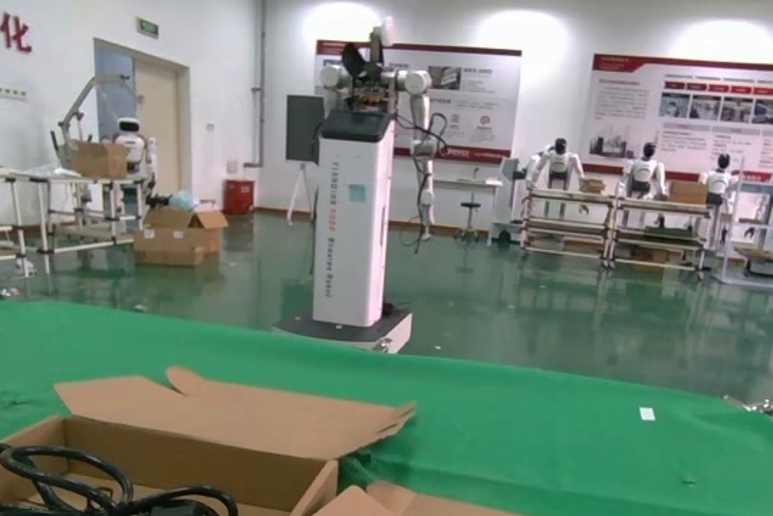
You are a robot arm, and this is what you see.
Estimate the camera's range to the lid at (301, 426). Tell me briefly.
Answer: The lid at (301, 426) has a depth from the camera of 0.57m.
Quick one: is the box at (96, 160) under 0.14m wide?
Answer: No.
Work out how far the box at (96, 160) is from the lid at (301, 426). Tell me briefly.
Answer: The distance of the box at (96, 160) from the lid at (301, 426) is about 5.35m.
